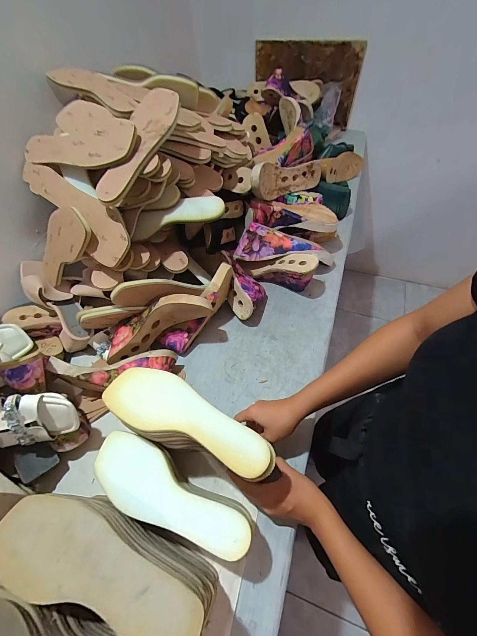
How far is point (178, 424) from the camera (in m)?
0.360
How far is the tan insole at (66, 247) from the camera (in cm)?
53.7
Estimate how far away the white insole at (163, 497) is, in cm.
36.4
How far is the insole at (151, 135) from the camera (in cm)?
47.7
